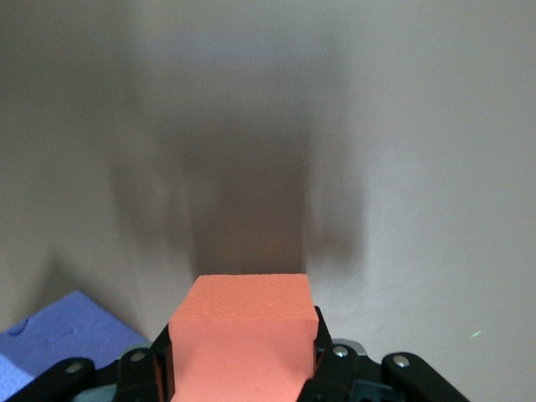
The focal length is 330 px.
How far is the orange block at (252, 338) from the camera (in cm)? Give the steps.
Physical size ~ 5.6 cm
Edge pixels: (170, 338), (315, 338)
Apparent size = 315 - 170 = 145 px
Depth = focal length * physical size / apparent size = 330 * 5.6 / 145 = 12.7 cm
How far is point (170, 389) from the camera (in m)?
0.122
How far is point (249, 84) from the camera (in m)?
0.180
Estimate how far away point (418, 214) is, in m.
0.179
